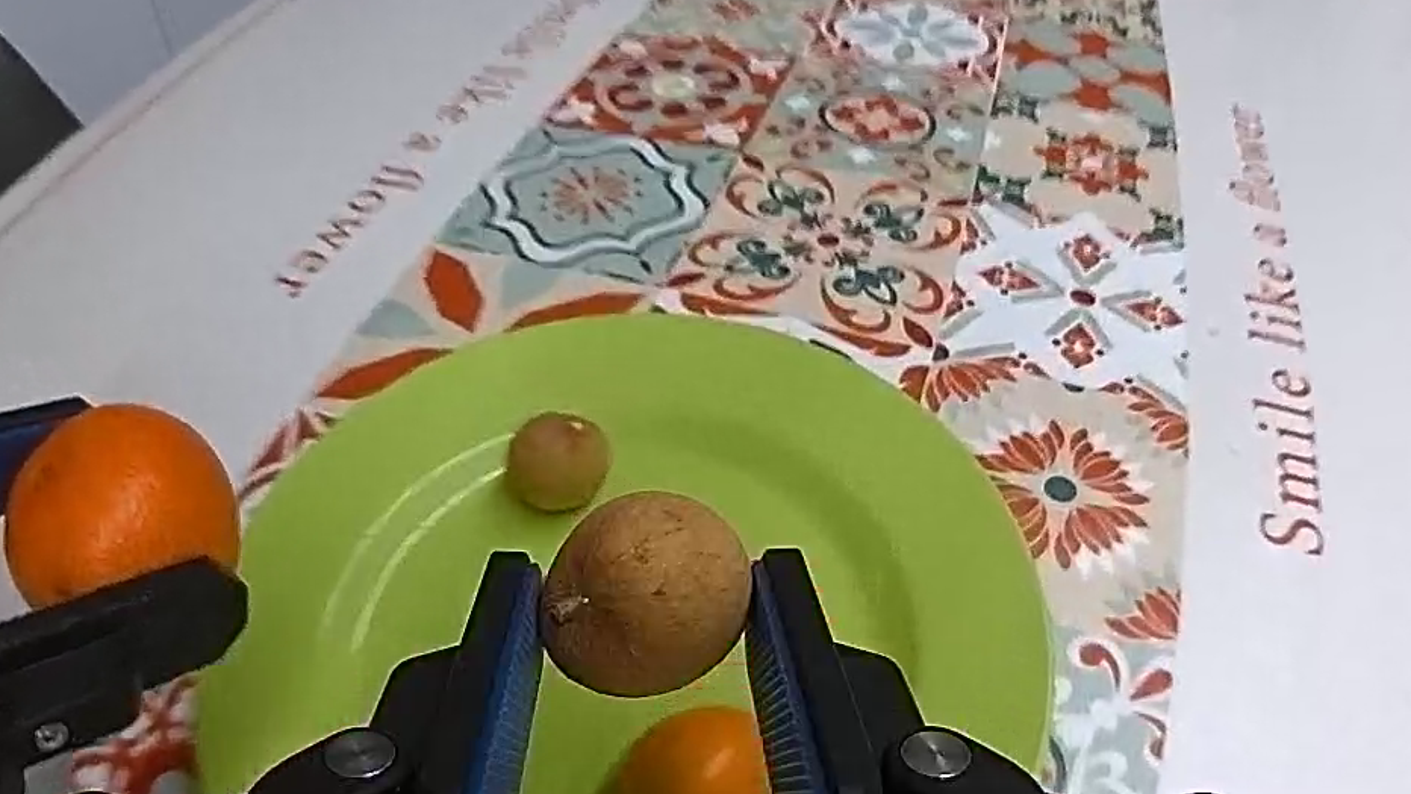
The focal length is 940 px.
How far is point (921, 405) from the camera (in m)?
0.259
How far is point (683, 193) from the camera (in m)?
0.377
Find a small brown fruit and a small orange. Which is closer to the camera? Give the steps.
Small brown fruit: pixel (642, 612), depth ≈ 10.2 cm
Small orange: pixel (120, 490), depth ≈ 12.3 cm
Depths: 10.2 < 12.3
Answer: small brown fruit
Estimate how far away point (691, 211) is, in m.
0.367
